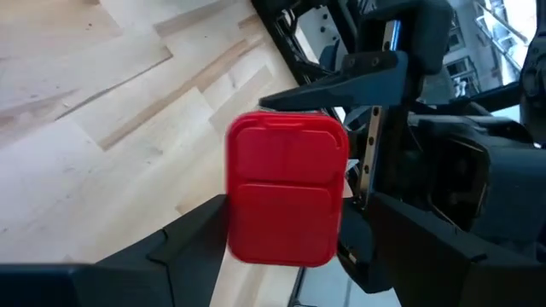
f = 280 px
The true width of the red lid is 4.5cm.
